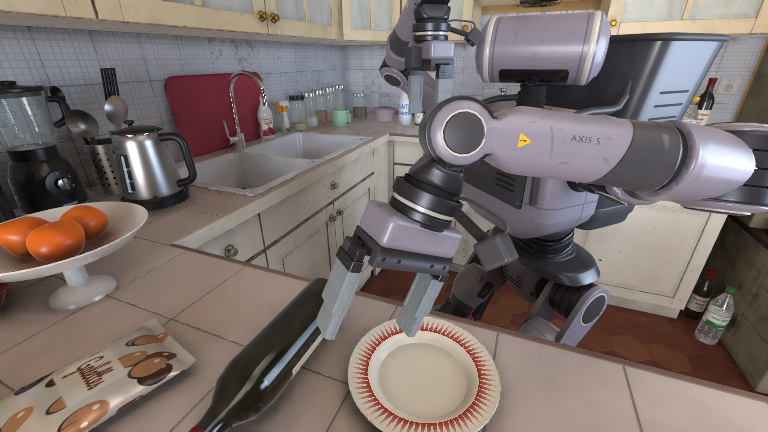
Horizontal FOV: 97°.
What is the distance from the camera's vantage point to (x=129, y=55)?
1213mm

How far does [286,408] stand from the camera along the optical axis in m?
0.425

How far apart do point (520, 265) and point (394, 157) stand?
1.251m

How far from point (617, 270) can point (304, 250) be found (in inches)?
65.27

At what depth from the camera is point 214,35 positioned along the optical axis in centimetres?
139.8

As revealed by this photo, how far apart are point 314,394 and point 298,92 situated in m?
2.011

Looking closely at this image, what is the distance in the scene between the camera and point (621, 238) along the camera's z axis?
1.766m

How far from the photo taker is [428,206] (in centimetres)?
29.5

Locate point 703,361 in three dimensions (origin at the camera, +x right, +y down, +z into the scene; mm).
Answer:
(1497, 682, 1590)

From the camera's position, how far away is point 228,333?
21.34 inches

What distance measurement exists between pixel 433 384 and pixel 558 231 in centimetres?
53.4

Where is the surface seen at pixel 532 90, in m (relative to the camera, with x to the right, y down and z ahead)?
(0.333, -0.281, 0.760)

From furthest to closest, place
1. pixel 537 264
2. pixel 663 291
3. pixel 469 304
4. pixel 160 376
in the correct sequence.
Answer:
1. pixel 663 291
2. pixel 469 304
3. pixel 537 264
4. pixel 160 376

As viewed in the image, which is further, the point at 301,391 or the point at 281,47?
the point at 281,47

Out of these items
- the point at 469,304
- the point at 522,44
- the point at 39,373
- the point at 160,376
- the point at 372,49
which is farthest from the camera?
the point at 372,49

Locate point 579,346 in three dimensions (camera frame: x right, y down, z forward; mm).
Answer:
(966, 645, 1676)

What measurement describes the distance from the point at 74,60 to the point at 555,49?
1382 millimetres

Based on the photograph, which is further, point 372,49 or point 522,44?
point 372,49

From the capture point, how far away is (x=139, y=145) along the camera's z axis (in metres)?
0.931

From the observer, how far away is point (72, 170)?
98.4 cm

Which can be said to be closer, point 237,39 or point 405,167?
point 237,39

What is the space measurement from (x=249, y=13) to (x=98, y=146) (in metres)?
0.696

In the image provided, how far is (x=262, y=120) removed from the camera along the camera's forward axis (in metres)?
1.755
